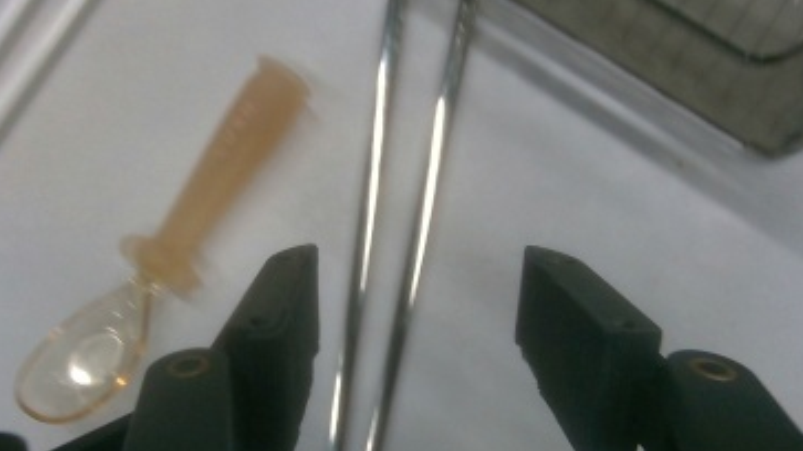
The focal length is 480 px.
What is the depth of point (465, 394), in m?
0.154
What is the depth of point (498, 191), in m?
0.166
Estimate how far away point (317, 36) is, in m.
0.175
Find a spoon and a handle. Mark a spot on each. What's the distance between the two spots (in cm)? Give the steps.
Spoon: pixel (74, 372), depth: about 15.4 cm
Handle: pixel (270, 100), depth: about 15.2 cm
Gap across the image: about 10.8 cm
Depth gap = 15.4 - 15.2 = 0.2 cm
Total distance = sqrt(gap across the image^2 + depth gap^2) = sqrt(10.8^2 + 0.2^2) = 10.8 cm
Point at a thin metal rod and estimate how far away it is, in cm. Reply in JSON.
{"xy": [459, 45], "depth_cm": 17.4}
